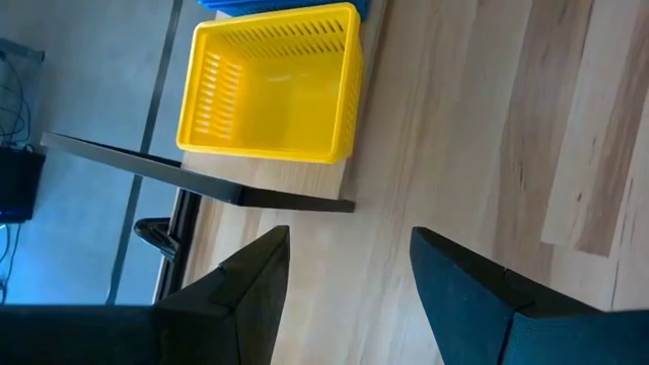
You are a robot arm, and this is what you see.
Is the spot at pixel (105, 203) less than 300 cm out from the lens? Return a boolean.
true

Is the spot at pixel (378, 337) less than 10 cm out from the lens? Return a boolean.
false

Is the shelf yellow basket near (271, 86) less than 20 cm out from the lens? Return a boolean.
false

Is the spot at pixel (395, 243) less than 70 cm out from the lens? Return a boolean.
true

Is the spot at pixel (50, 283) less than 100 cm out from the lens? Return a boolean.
false

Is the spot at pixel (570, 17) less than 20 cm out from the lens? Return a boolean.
false

